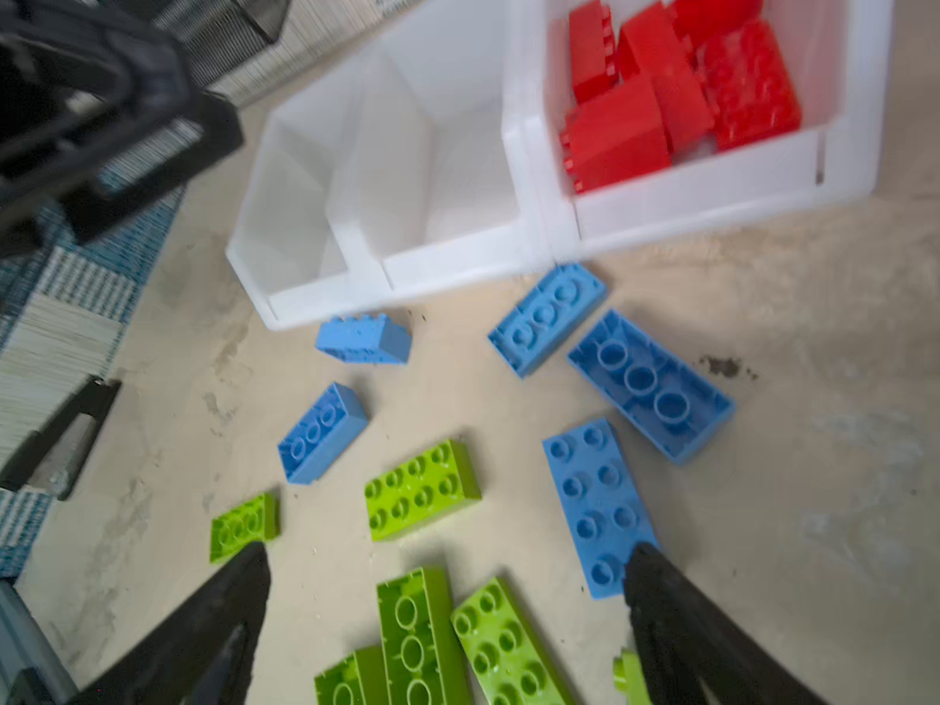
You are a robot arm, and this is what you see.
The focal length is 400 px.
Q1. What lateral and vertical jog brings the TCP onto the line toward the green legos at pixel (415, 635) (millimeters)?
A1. Left: 14 millimeters, then down: 114 millimeters.

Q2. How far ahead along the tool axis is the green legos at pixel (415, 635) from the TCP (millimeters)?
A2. 51 millimeters.

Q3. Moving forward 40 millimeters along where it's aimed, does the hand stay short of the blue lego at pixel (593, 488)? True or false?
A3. True.

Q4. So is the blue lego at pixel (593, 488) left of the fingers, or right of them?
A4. Right.

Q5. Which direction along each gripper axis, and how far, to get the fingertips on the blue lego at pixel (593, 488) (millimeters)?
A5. Right: 65 millimeters, then down: 41 millimeters, then forward: 66 millimeters.

